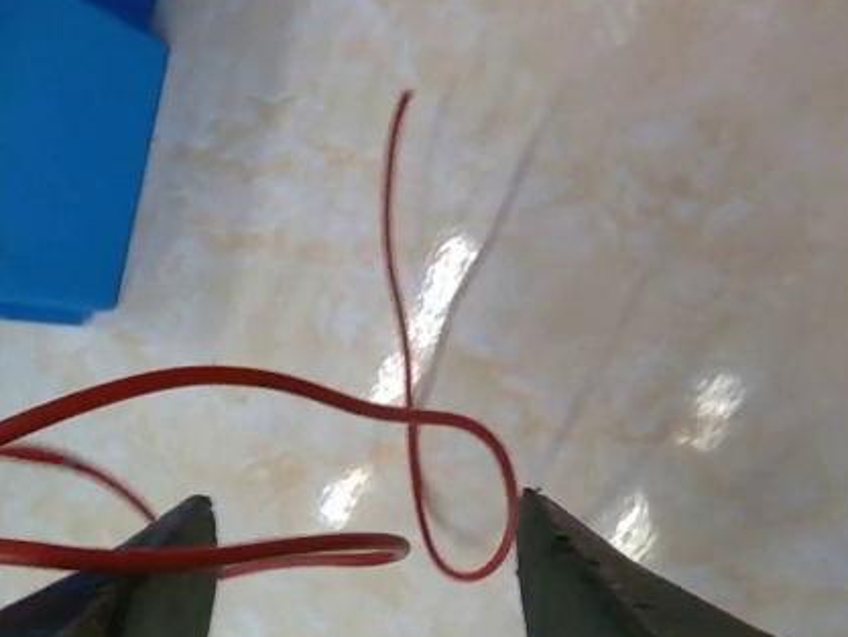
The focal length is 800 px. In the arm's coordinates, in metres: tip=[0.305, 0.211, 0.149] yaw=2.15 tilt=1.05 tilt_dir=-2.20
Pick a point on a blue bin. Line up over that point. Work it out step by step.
Blue bin: at (19, 62)
Going straight down, the gripper lands at: (586, 491)
Offset right in the image: about -0.197 m
Offset up in the image: about 0.165 m
Image right, in the arm's axes = (cos(yaw), sin(yaw)) = (cos(2.15), sin(2.15)) = (-0.547, 0.837)
Image up, in the arm's axes = (-sin(yaw), cos(yaw)) = (-0.837, -0.547)
Move = offset right * image right + offset up * image up = -0.197 * (-0.547, 0.837) + 0.165 * (-0.837, -0.547) = (-0.030, -0.255) m
New position = tip + move = (0.305, 0.211) + (-0.030, -0.255) = (0.275, -0.044) m
Length of the move = sqrt((-0.030)^2 + (-0.255)^2) = 0.257 m
Lined up to begin with (within 0.02 m)? 0.257 >= 0.02, so no
